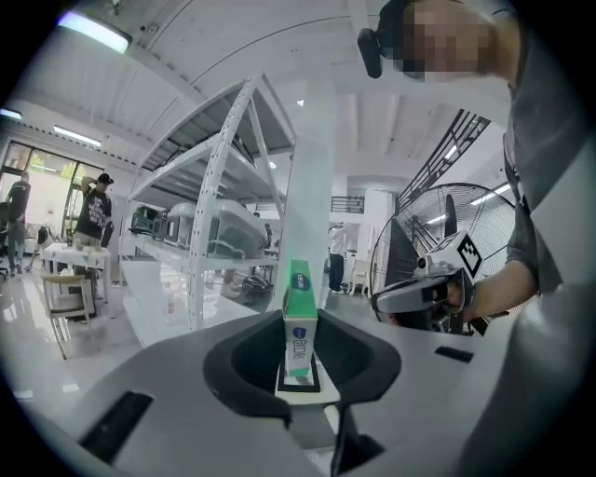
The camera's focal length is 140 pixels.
Q1. In this picture, how far from the camera is the point at x=235, y=235? Report lengths in millimetres.
A1. 536 mm

Q2. In this picture, how far from the camera is the package near x=300, y=316? Report lengths in millimetres.
A2. 91 mm

Q3. In this picture, how far from the camera is the point at x=324, y=336? Report lengths in millimetres.
A3. 88 mm

Q4. In this picture, how far from the camera is the point at x=227, y=183? Report lengths in millimetres.
A4. 772 mm

Q5. In this picture, how far from the camera is the point at x=318, y=149? Report lengths in millimetres.
A5. 734 mm

